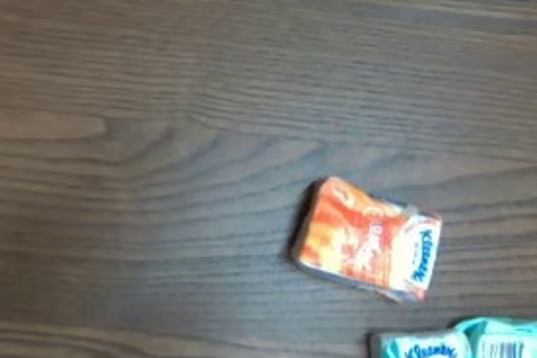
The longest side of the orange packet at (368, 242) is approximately 7.5 cm.
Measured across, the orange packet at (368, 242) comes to 4.8 cm.
